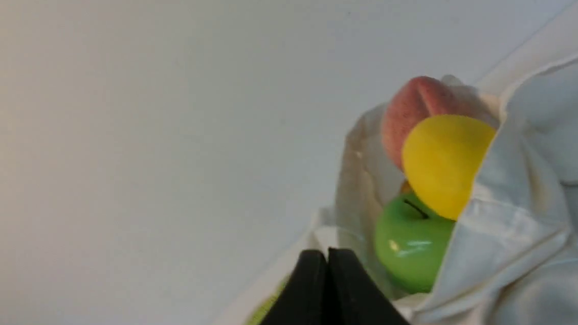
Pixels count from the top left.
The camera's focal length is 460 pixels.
depth from camera for the bag @ <528, 227>
Answer:
about 24.6 centimetres
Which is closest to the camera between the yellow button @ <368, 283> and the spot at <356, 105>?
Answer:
This image doesn't seem to have a yellow button in it.
Which object lies further away from the lens, the spot at <218, 265> or the spot at <571, 204>?
Answer:
the spot at <218, 265>
What's the spatial distance between the green apple @ <410, 241> and the spot at <385, 196>?
Answer:
about 10.3 centimetres
Find the depth of the spot at <387, 279>.
Answer:
about 33.7 centimetres
